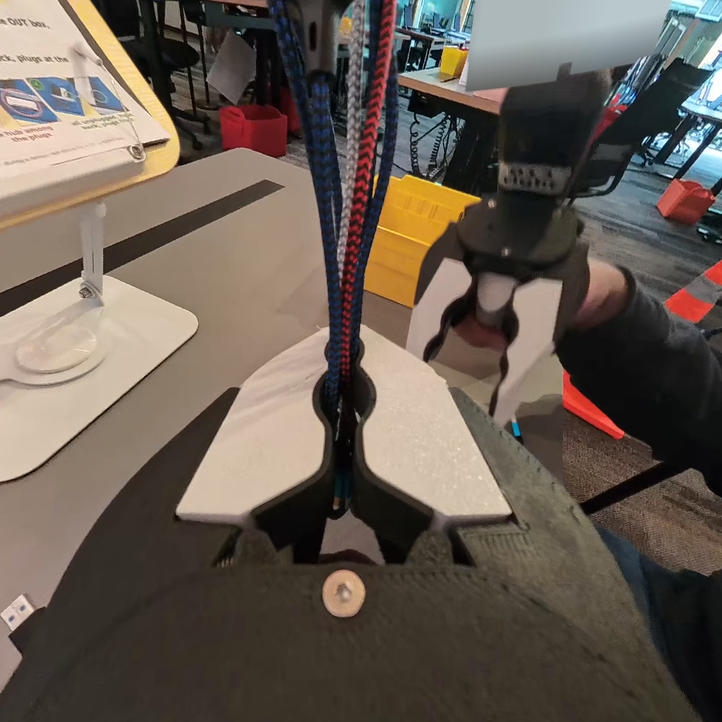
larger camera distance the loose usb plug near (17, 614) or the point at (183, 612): loose usb plug near (17, 614)
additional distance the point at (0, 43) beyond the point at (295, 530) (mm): 141
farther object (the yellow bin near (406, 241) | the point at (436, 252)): yellow bin near (406, 241)
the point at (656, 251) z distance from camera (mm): 2880
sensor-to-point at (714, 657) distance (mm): 247
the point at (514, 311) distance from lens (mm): 211
